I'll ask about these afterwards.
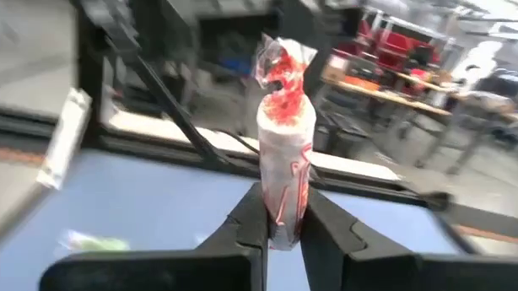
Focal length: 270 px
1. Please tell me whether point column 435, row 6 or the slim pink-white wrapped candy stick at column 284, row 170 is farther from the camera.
point column 435, row 6
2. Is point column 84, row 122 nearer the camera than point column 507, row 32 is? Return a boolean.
true
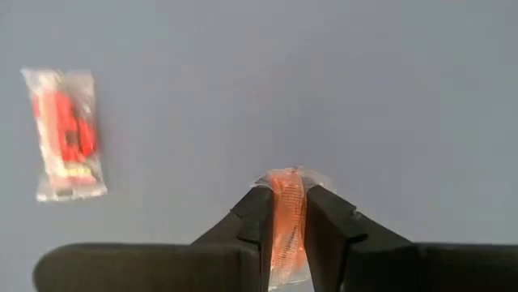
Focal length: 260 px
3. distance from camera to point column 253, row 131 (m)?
0.16
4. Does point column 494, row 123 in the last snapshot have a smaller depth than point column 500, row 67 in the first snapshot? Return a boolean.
true
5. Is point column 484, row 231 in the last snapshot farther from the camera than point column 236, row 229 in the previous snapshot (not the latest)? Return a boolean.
true
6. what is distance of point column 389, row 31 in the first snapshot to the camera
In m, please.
4.01
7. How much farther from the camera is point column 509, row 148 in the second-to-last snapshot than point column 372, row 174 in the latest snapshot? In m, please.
4.17
